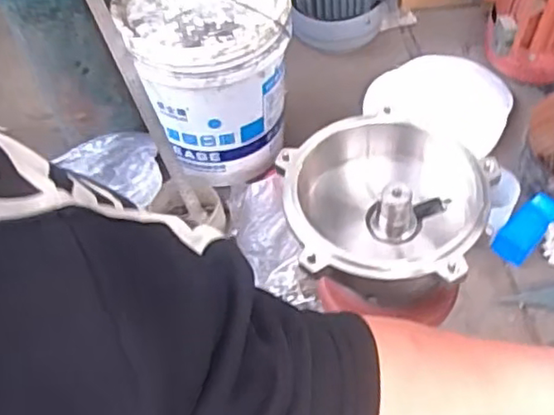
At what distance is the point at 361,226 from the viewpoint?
0.636m

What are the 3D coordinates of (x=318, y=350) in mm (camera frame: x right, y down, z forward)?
(28, 94, 411)

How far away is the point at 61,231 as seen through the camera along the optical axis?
22.6cm

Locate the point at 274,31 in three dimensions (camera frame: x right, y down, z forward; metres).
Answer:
(-0.002, -0.264, 0.944)

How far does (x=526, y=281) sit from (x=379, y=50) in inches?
24.30

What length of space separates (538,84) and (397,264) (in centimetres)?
89.1

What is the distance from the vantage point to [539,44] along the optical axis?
119.3cm

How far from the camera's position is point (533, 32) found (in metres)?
1.176

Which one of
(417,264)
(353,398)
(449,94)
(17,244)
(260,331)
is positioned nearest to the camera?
(17,244)

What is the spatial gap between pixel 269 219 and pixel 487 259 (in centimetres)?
37.5

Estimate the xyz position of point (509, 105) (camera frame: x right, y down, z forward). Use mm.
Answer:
(479, -210, 1262)

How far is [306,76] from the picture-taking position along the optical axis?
1418 millimetres

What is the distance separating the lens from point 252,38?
36.67 inches

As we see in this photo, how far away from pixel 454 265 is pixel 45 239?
1.324 ft

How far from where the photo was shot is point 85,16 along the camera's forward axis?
941 millimetres

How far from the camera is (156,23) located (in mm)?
976

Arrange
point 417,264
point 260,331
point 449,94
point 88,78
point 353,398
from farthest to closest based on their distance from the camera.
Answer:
point 449,94 → point 88,78 → point 417,264 → point 353,398 → point 260,331

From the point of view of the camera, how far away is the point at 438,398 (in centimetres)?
42.6

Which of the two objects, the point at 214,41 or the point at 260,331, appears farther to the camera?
the point at 214,41

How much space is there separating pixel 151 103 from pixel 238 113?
0.139 metres

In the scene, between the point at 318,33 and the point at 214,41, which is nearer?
the point at 214,41

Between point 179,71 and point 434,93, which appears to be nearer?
point 179,71

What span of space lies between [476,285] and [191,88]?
55.9 centimetres
